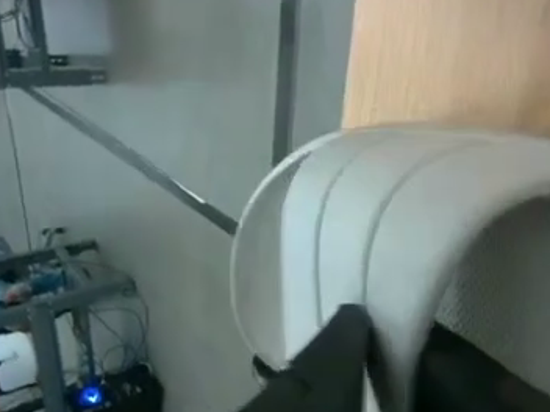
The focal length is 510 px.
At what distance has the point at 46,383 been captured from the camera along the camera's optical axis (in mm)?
2882

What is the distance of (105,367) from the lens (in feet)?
10.729

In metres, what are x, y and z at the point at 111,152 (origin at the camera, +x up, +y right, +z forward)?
(0.280, -0.850, 2.813)

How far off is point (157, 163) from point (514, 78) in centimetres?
235.1

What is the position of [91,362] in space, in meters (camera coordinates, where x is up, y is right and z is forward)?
(-0.970, -1.118, 3.194)

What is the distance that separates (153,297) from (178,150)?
0.962m

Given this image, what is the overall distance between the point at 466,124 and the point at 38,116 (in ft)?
12.819

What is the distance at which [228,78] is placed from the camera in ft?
6.059

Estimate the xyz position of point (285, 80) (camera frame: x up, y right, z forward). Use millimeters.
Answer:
(390, 37, 1612)

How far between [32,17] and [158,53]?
0.723m

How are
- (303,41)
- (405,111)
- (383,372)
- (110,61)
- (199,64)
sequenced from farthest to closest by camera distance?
(110,61) > (199,64) > (303,41) > (405,111) > (383,372)

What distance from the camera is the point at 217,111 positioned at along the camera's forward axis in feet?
6.380

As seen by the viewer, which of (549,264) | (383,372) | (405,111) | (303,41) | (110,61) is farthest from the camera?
(110,61)

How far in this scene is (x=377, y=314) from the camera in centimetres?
9.6

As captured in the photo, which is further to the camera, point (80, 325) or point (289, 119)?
point (80, 325)

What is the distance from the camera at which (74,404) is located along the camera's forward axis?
9.716 feet

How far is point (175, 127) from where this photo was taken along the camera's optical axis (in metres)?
2.213

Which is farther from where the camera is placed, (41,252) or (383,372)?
(41,252)

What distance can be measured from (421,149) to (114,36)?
2594 mm

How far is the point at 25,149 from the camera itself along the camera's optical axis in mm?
4089

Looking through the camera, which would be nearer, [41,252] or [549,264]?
[549,264]

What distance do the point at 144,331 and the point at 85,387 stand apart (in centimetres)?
48.3

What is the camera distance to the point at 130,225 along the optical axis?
2.837m
